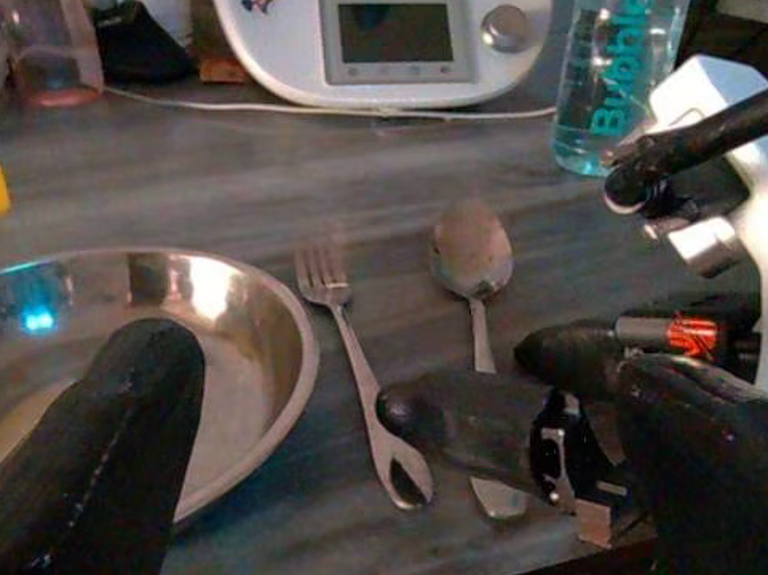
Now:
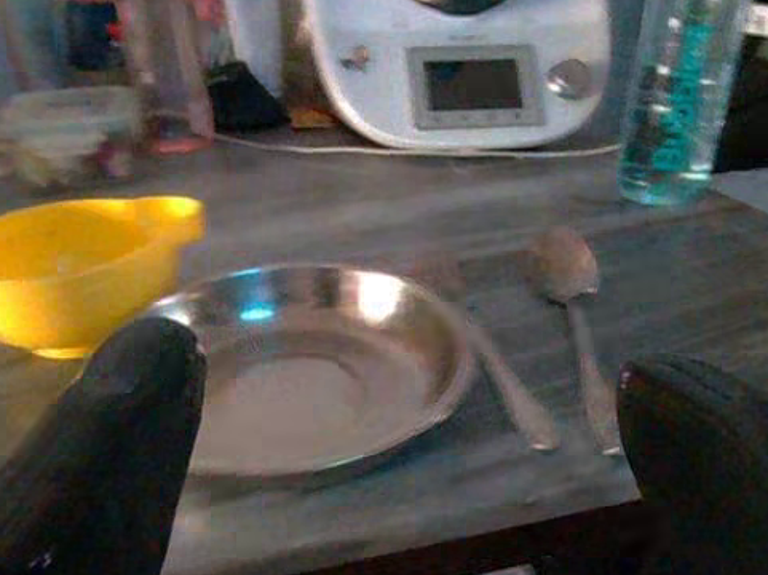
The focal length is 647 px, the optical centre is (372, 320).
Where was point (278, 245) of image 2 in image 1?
[139, 219]
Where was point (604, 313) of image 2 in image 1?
[514, 312]
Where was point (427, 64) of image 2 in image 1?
[341, 7]
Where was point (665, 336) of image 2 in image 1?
hidden
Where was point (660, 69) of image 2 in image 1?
[600, 15]
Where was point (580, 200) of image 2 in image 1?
[509, 169]
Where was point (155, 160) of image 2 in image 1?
[28, 115]
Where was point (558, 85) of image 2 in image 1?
[491, 35]
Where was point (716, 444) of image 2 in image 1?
on the gripper
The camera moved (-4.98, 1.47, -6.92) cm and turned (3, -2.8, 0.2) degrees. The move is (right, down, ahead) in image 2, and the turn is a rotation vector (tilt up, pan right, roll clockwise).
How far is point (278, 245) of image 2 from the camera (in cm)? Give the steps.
In image 1: (139, 219)
Lens distortion: small
With the camera's turn undone = (139, 219) rotated by (-3, 2.8, -0.2) degrees = (175, 256)
Shift in x = 175 - 278 = -103 px
Pixels from centre = 175 - 372 = -197 px
Depth = (focal length * move right - pixels from centre * move ahead) / shift = (647 * (-4.98) - (-197) * (-6.92)) / (-103) = (-3222.06 - 1363.24) / (-103) = -4585.3 / (-103) = 44.5 cm
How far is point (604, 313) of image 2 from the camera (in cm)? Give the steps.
In image 1: (514, 312)
Lens distortion: small
With the camera's turn undone = (514, 312) rotated by (-3, 2.8, -0.2) degrees = (548, 345)
Shift in x = 548 - 604 = -56 px
Pixels from centre = 548 - 372 = 176 px
Depth = (focal length * move right - pixels from centre * move ahead) / shift = (647 * (-4.98) - 176 * (-6.92)) / (-56) = (-3222.06 - (-1217.92)) / (-56) = -2004.14 / (-56) = 35.8 cm
